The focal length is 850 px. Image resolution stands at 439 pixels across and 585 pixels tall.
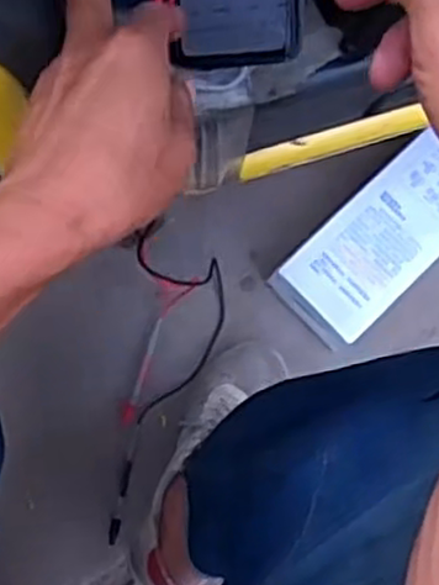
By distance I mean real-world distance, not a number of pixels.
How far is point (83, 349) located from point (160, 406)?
10.3 centimetres

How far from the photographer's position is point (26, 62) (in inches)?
16.66

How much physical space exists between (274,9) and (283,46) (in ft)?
0.07

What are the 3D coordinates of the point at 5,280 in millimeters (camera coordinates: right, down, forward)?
(-85, -5, 333)

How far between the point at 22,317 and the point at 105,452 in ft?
0.51

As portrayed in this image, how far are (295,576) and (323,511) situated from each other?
1.46 inches

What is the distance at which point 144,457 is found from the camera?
0.84 meters

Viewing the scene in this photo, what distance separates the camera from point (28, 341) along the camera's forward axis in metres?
0.82

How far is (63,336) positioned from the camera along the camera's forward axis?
2.708ft

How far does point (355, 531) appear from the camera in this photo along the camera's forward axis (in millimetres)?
415

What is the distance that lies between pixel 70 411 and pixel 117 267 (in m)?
0.15

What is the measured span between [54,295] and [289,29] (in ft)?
1.30

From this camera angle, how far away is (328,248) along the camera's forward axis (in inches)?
33.99

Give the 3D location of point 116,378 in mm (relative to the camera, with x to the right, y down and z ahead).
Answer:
(-104, 86, 847)

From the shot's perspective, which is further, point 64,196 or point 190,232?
point 190,232

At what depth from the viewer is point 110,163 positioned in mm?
358

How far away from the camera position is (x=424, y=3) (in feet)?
1.00

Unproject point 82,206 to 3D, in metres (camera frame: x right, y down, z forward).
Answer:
(-0.057, -0.035, 0.349)

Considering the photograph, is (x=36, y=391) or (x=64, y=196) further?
(x=36, y=391)

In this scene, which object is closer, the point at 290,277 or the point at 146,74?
the point at 146,74

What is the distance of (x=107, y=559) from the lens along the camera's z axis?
0.83 meters
